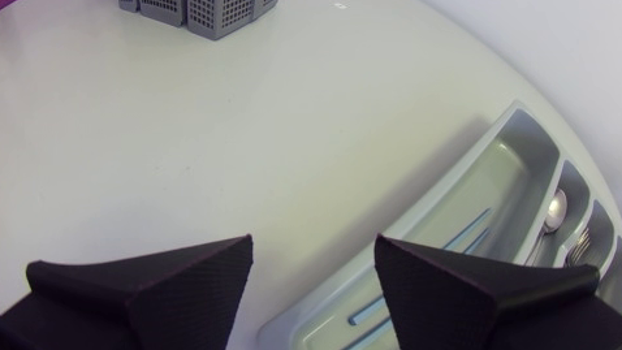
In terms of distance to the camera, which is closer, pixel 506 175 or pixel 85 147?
pixel 85 147

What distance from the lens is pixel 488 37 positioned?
50.5 centimetres

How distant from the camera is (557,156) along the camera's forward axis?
0.244 meters

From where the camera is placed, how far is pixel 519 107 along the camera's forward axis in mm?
269

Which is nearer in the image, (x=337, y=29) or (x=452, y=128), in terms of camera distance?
(x=452, y=128)

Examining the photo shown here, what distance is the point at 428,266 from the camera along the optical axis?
0.245 feet

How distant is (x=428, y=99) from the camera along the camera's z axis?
32.7 centimetres

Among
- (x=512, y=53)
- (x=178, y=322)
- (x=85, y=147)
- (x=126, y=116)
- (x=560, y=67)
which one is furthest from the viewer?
(x=512, y=53)

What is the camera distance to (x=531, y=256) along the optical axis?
0.727 ft

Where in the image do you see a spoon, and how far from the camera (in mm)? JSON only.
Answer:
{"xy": [553, 211], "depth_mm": 244}

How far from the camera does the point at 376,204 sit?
0.231m

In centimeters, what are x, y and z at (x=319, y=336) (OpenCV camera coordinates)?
(0.5, 10.1, 16.6)

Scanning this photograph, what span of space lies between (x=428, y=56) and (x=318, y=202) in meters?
0.312

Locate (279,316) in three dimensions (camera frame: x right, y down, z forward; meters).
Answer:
(-0.017, 0.074, 0.141)

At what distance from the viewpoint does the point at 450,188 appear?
0.632ft

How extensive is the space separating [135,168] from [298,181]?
131mm

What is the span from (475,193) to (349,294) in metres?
0.165

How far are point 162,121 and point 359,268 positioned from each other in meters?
0.200
